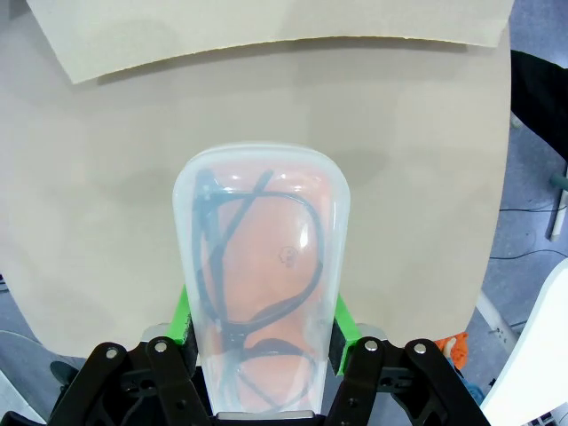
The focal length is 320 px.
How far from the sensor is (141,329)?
1.109 ft

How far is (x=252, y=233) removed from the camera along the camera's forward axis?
110mm

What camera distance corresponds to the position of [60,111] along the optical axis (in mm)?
229

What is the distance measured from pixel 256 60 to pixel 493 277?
1.691 meters

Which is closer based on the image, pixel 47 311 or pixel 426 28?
pixel 426 28

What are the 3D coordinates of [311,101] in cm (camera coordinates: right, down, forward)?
(2.0, -9.1, 23.7)

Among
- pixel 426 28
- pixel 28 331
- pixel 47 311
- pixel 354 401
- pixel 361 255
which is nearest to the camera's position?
pixel 354 401

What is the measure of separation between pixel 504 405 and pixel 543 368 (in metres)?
0.119

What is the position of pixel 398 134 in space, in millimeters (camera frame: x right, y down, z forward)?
(95, -70, 249)

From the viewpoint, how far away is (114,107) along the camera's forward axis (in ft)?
0.762

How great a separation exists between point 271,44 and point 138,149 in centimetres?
13.8

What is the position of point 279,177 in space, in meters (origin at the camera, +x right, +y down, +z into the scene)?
(-0.002, -0.014, 0.106)

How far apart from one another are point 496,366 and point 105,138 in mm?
2519

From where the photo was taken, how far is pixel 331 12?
174 millimetres

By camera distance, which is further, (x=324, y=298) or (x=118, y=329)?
(x=118, y=329)

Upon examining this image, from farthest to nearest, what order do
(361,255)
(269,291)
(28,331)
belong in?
(28,331)
(361,255)
(269,291)

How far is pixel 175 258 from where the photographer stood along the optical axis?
11.64 inches

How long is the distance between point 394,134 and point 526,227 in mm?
1552

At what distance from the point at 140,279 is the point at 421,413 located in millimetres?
295

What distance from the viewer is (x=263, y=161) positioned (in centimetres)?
10.6

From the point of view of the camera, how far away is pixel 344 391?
7.9 centimetres

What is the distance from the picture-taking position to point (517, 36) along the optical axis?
0.915 m

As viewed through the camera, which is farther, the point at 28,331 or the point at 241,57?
the point at 28,331
